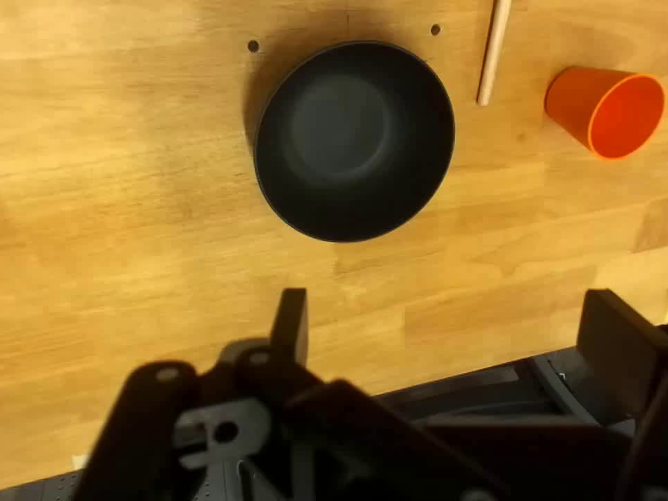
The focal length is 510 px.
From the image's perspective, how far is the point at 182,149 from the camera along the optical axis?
451mm

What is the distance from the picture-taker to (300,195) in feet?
1.55

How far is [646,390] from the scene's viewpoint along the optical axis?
125 mm

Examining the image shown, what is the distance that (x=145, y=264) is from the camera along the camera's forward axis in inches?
19.61

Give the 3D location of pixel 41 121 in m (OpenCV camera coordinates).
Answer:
(-0.231, -0.102, 0.414)

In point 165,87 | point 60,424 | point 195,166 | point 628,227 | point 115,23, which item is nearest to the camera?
point 115,23

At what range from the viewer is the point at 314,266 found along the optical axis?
1.788ft

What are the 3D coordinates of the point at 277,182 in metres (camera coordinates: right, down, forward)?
(-0.049, -0.059, 0.449)

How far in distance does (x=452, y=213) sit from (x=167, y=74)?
0.31 m

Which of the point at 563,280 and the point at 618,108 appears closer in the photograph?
the point at 618,108

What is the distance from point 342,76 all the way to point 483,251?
0.27 meters

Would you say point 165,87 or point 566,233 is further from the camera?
point 566,233

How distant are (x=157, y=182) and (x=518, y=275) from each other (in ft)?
1.41

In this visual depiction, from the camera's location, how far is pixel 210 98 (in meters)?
0.43

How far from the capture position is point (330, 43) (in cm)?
43.5

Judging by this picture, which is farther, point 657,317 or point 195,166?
point 657,317

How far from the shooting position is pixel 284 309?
14.1 centimetres

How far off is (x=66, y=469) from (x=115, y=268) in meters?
0.28

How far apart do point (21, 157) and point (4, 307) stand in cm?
15.3

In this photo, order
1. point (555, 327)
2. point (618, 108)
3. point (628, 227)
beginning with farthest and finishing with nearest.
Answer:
point (555, 327) > point (628, 227) > point (618, 108)

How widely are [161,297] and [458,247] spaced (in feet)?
1.07

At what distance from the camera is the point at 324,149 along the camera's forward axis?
0.48 metres

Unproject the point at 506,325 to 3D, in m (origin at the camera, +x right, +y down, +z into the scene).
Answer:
(0.227, 0.099, 0.664)
